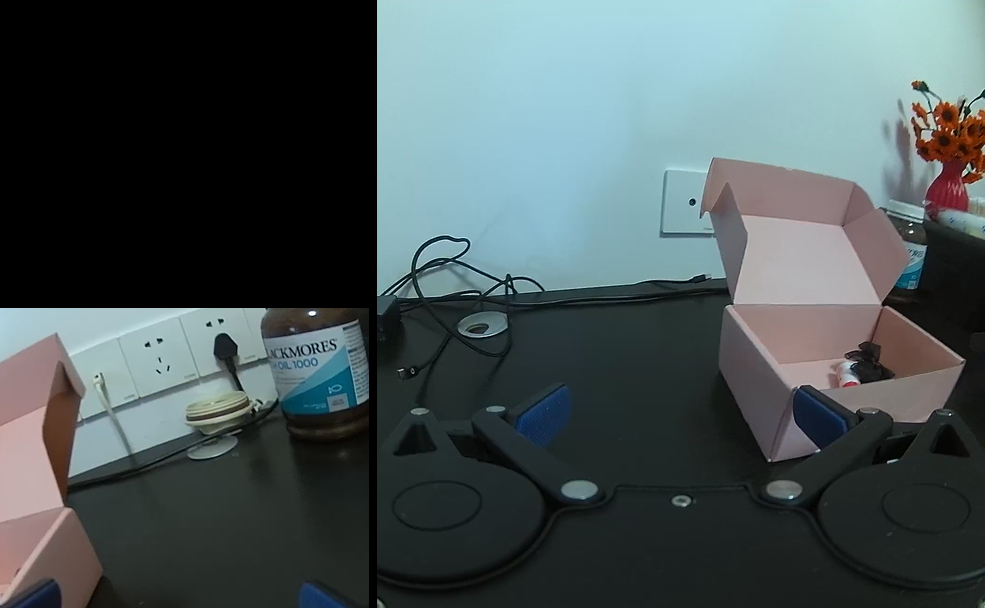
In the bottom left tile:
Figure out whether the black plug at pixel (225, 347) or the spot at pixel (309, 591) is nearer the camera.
the spot at pixel (309, 591)
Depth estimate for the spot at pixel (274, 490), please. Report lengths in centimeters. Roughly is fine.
29 cm
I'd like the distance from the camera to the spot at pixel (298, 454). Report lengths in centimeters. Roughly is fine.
34 cm
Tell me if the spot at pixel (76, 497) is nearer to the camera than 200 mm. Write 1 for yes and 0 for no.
0
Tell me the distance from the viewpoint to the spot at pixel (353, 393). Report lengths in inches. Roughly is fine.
12 in
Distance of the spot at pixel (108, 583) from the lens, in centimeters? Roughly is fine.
25 cm
